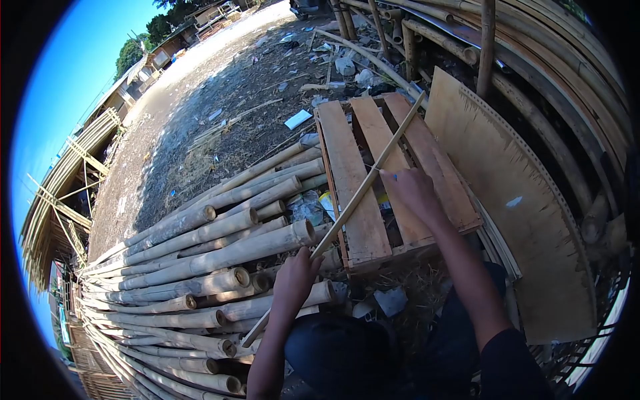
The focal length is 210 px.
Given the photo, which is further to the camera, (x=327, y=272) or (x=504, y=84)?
(x=327, y=272)

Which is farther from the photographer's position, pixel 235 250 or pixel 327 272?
pixel 327 272

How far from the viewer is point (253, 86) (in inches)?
80.17

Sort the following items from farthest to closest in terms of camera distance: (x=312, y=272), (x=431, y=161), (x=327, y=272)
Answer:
(x=327, y=272) → (x=431, y=161) → (x=312, y=272)

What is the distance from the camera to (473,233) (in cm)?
62.3

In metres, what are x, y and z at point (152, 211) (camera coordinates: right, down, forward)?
(-1.896, 0.162, 1.610)

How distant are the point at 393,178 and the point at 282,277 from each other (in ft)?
1.03

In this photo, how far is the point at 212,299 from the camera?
2.540 feet

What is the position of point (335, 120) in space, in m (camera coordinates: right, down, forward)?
(0.025, -0.248, 0.640)

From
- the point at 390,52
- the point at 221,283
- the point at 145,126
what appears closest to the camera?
the point at 221,283

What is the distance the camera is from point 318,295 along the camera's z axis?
590 mm

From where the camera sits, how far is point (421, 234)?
413mm

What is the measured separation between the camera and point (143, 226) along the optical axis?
157.5 cm

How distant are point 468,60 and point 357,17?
2.16 meters

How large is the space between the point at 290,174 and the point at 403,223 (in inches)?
26.05

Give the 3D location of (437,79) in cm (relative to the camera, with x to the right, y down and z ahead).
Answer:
(49.2, -52.2, 71.0)

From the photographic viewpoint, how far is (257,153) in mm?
1350

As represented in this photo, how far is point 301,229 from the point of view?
2.001 feet

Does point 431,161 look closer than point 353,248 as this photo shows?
No

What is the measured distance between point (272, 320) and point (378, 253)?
0.825 feet

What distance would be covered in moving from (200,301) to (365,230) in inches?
35.21

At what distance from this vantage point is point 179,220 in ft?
3.38

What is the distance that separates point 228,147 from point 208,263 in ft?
3.73
